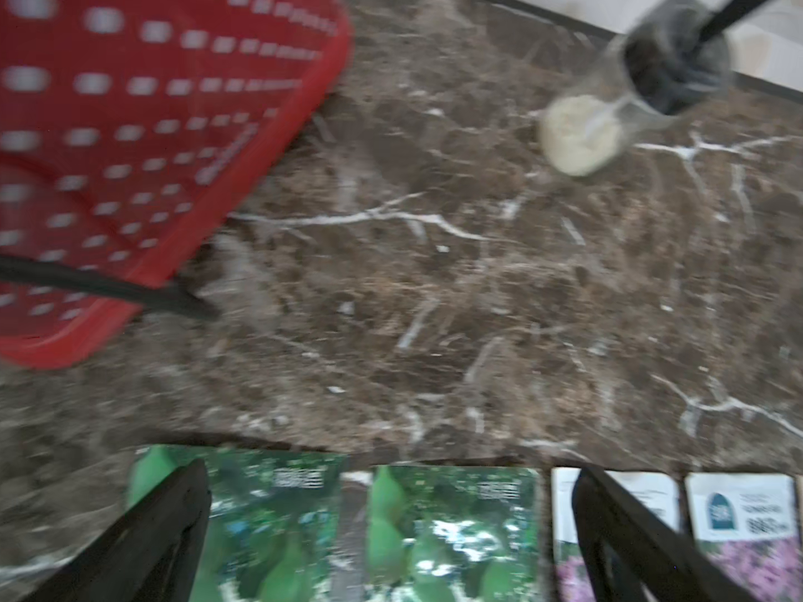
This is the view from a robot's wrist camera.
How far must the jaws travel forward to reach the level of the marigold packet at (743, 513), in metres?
The marigold packet at (743, 513) is 0.115 m ahead.

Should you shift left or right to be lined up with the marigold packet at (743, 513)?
right

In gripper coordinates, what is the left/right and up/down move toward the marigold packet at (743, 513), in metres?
Move 0.276 m to the right and 0.193 m down.

